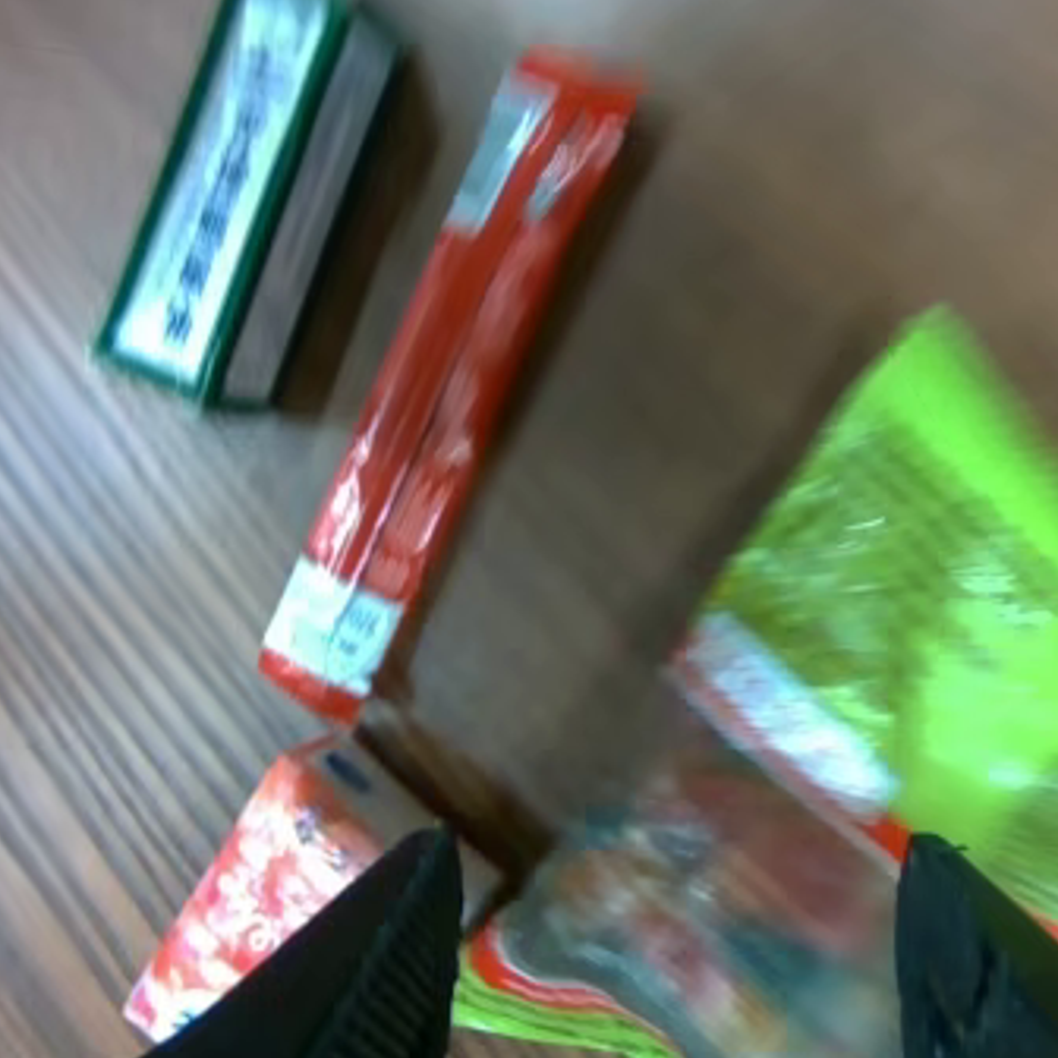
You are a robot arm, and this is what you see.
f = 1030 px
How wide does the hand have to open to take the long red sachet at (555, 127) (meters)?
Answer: 0.027 m.
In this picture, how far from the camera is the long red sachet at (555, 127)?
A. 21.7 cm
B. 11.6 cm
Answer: A.
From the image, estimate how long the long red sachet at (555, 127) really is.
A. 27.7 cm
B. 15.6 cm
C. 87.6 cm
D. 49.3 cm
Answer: B.
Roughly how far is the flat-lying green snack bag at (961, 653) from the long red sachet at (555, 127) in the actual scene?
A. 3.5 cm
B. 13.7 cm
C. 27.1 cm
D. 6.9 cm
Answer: B.
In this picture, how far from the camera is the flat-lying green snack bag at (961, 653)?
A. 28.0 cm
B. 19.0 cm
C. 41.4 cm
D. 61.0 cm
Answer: B.
